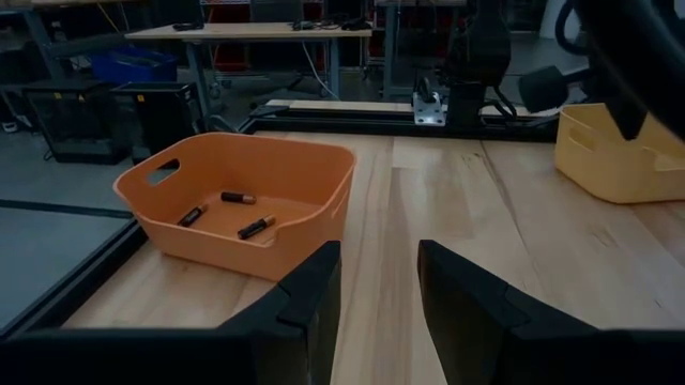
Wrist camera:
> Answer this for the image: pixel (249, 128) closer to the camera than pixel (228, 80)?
yes
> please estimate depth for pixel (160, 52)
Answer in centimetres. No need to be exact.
322
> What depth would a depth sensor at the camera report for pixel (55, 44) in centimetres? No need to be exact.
268
